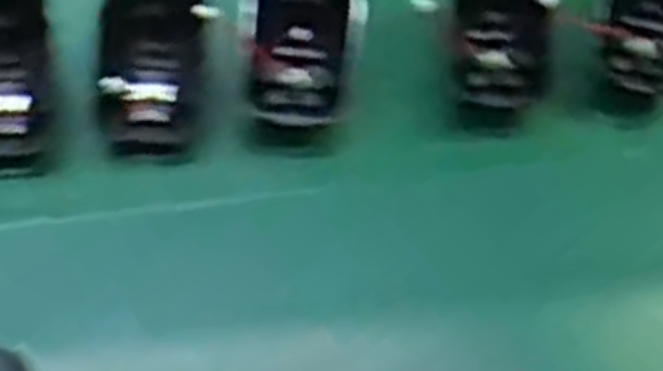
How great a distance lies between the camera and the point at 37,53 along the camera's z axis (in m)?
0.438

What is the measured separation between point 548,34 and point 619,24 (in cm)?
5.2

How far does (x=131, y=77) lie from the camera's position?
17.70 inches

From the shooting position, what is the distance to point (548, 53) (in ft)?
1.487

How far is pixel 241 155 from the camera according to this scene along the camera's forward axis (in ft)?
1.486

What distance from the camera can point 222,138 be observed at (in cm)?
45.4

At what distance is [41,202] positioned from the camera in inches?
17.48

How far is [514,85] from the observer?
1.500ft

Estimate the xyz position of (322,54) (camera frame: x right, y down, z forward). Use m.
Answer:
(-0.004, -0.054, 0.459)

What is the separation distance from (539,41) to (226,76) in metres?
0.127

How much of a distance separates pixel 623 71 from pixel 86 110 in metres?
0.221

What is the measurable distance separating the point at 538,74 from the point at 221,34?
130mm

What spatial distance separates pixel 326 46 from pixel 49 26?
0.370 feet

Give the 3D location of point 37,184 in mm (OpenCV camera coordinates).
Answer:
(-118, -1, 442)

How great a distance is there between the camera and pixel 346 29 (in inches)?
17.76

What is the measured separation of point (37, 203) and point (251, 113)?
94mm

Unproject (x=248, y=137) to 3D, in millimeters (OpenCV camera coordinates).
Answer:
(-34, -20, 449)

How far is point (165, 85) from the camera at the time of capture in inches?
17.60
